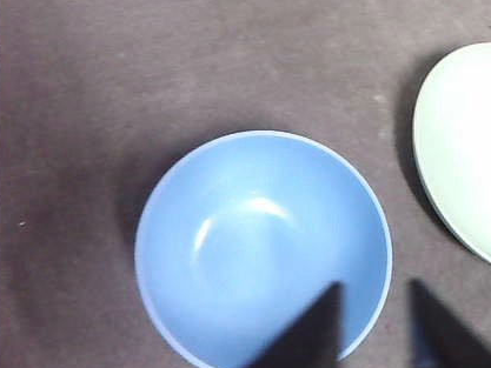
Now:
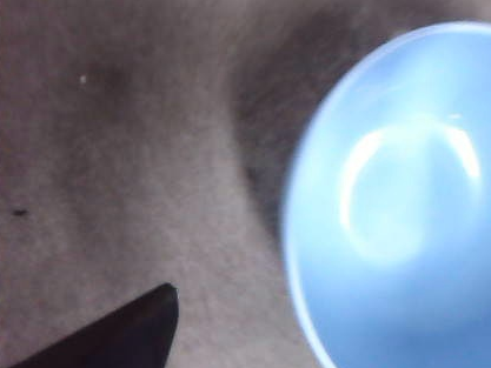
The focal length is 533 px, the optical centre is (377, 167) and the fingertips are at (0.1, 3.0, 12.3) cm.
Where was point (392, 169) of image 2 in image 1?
[230, 237]
